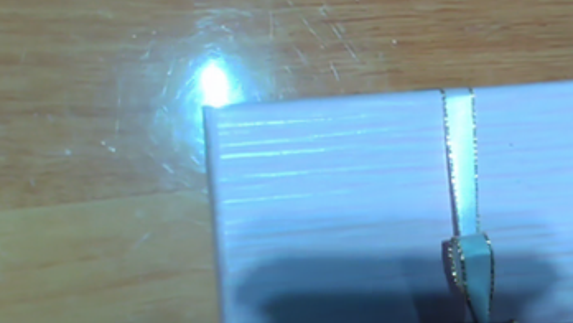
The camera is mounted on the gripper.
**Distance of the surface at (x=142, y=30) from camera < 20 centimetres?**
no

**Estimate the distance that separates the surface at (x=142, y=30) and the surface at (x=104, y=266). Roughly is fine.**
about 10 centimetres

**How far into the scene is the surface at (x=104, y=266), counting from the camera? Roughly is fine.**
about 30 centimetres

